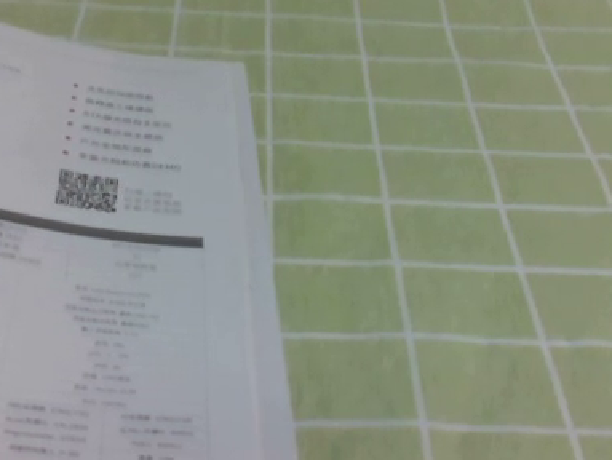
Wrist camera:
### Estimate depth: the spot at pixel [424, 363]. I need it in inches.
13.3 in

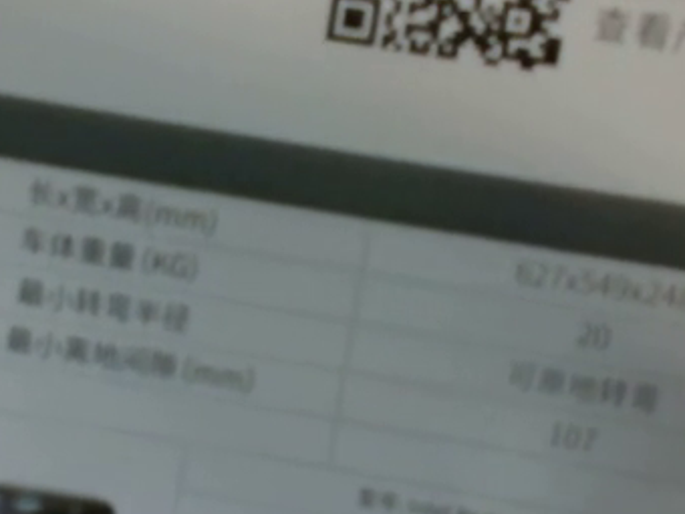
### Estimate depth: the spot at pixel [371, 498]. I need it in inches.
5.0 in

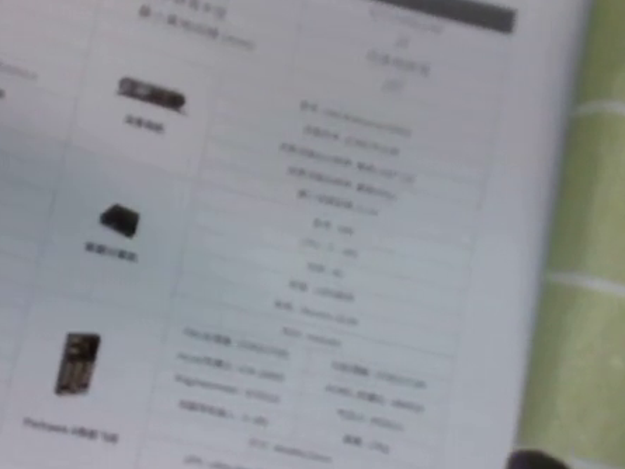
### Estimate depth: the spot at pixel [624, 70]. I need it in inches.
8.2 in

